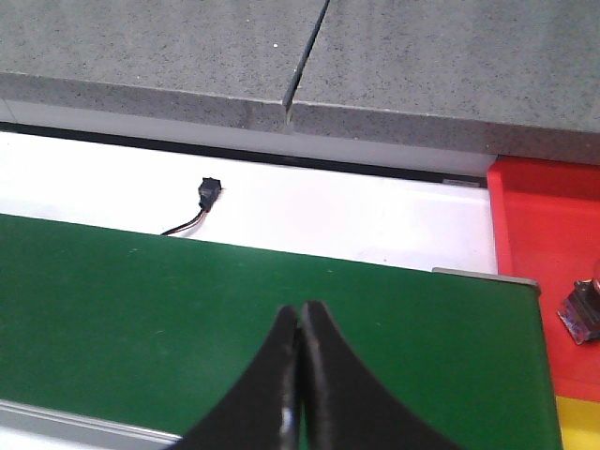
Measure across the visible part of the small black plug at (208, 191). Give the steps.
Real size: about 3.6 cm
Opposite edges: (201, 207), (214, 179)
Size in pixels = sqrt((214 - 201)^2 + (207 - 179)^2) = 31 px
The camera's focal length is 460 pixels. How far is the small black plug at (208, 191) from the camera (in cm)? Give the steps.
Depth = focal length * real size / size in pixels = 460 * 3.6 / 31 = 53.4 cm
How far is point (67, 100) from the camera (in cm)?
53.1
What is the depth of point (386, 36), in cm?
55.8
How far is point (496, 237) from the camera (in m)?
0.42
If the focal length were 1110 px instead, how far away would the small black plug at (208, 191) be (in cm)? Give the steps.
Depth = focal length * real size / size in pixels = 1110 * 3.6 / 31 = 128.9 cm
